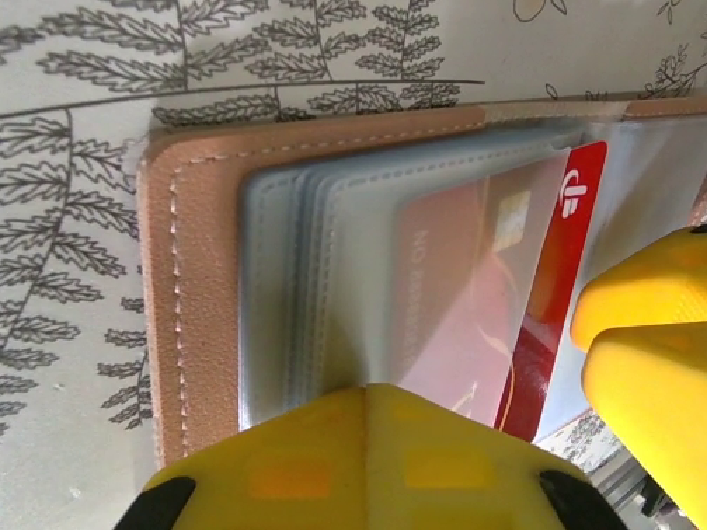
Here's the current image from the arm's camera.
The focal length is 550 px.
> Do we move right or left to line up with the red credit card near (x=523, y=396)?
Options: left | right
right
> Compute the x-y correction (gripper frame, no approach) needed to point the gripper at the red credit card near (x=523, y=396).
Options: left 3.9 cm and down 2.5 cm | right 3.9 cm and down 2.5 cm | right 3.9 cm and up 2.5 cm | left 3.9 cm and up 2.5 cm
right 3.9 cm and down 2.5 cm
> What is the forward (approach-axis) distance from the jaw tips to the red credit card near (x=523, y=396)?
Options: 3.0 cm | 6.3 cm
3.0 cm
